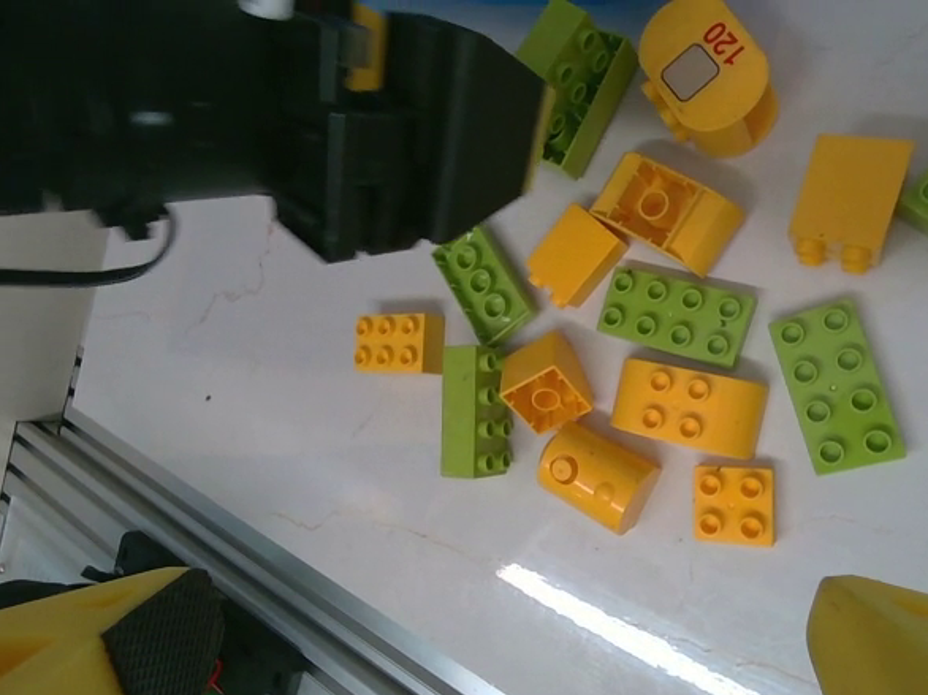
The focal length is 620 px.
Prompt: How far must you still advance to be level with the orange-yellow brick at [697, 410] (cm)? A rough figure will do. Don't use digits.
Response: Sixteen centimetres.

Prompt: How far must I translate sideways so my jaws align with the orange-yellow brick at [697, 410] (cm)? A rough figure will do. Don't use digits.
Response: Right by eight centimetres.

